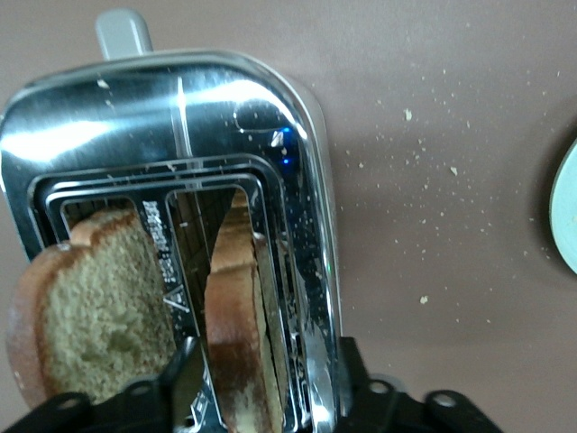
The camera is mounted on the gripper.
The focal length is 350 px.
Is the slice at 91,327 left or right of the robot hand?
Left
